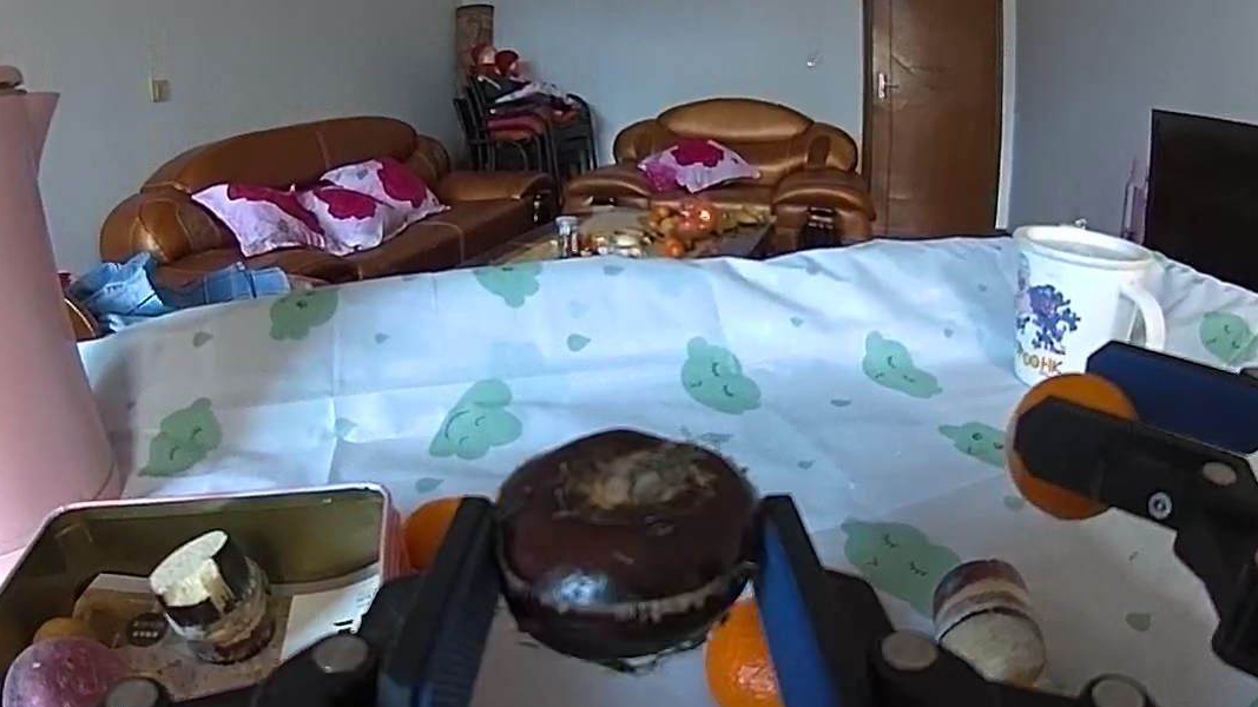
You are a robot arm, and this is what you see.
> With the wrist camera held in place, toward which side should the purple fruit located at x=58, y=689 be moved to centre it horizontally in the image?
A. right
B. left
A
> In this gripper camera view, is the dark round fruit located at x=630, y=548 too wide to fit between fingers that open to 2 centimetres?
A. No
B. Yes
B
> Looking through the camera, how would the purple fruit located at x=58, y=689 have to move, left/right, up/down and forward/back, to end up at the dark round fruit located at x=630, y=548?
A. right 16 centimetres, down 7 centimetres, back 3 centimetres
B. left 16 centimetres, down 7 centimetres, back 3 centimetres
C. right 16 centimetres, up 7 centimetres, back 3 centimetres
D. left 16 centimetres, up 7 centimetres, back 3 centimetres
C
